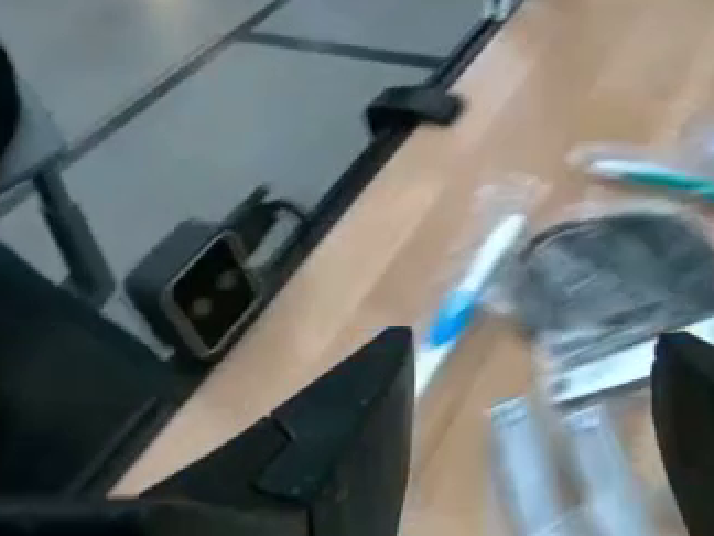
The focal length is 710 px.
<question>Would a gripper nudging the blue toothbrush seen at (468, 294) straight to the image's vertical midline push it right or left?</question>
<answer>Left.</answer>
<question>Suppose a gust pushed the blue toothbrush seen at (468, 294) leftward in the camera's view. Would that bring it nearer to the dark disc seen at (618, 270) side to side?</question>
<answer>No.</answer>
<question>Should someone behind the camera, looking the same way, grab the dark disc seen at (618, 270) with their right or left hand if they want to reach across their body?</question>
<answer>Left.</answer>
